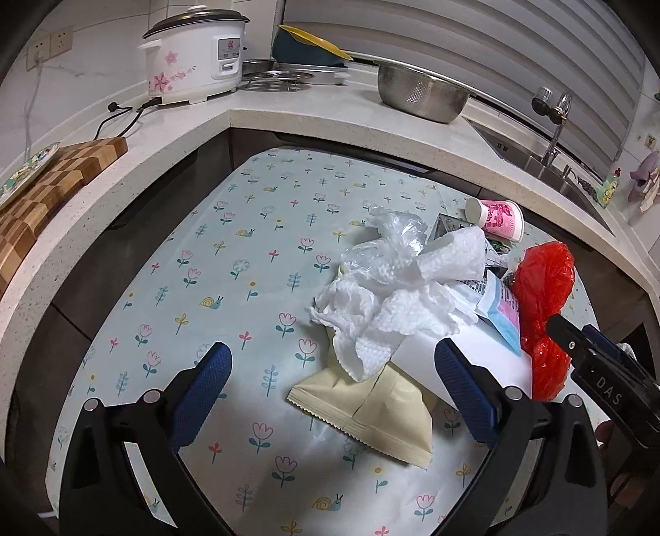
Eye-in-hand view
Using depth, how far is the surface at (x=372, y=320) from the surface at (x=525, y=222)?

roughly 46.9 centimeters

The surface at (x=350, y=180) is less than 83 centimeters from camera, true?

yes

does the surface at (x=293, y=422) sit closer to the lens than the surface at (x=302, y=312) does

yes

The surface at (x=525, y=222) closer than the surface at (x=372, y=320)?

no

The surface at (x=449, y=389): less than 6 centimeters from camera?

no

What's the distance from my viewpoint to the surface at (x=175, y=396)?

roughly 6.4 centimeters

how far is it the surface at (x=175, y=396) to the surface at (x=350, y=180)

roughly 37.0 centimeters

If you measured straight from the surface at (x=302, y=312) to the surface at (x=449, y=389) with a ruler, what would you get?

roughly 15.0 centimeters

